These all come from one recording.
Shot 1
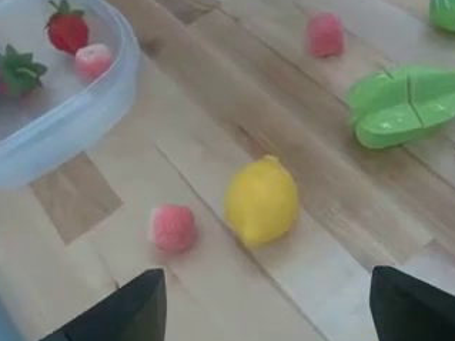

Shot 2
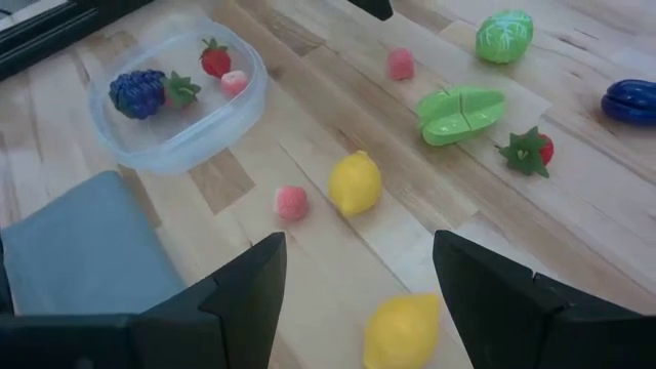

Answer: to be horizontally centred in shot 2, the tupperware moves right.
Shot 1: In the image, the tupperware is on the left.
